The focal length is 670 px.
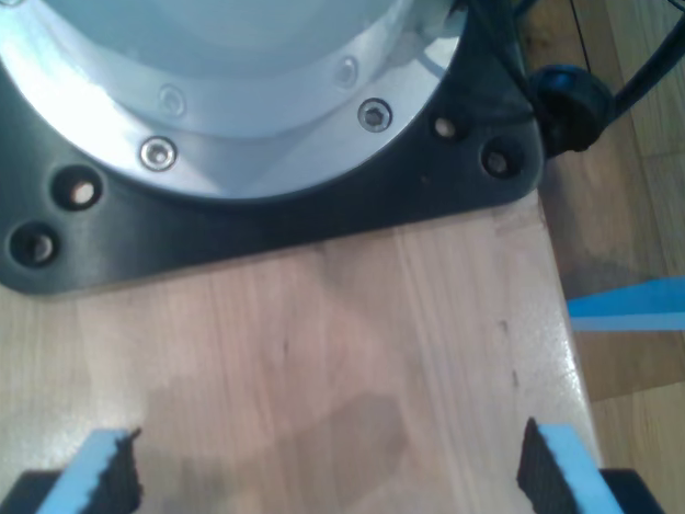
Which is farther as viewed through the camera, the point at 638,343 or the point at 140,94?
the point at 638,343

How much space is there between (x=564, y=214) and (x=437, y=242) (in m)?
0.92

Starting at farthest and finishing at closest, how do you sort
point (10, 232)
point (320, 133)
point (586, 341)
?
point (586, 341) → point (10, 232) → point (320, 133)

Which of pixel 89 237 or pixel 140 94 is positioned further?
pixel 89 237

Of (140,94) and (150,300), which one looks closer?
(140,94)

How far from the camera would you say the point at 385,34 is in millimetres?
108

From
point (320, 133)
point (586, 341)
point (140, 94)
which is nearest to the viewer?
point (140, 94)

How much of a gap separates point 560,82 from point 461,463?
0.11m

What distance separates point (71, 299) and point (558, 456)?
0.414 feet

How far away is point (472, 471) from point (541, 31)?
102.4cm

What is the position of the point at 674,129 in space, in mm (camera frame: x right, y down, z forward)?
(530, -203, 1074)

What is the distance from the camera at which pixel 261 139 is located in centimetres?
13.4

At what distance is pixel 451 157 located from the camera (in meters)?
0.19

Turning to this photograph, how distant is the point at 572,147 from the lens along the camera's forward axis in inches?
7.83

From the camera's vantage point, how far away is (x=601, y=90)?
190mm

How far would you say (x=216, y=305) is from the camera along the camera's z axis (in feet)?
0.59

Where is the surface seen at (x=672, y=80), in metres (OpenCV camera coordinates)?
(0.528, -0.282, 1.079)

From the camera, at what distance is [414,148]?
167mm

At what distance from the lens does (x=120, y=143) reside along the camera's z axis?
15.9 centimetres

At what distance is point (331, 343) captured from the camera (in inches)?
7.18

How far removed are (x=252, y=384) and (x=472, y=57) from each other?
4.02 inches

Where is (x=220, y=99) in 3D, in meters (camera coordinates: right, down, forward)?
(-0.020, -0.026, 0.110)

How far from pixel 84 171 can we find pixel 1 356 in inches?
2.12
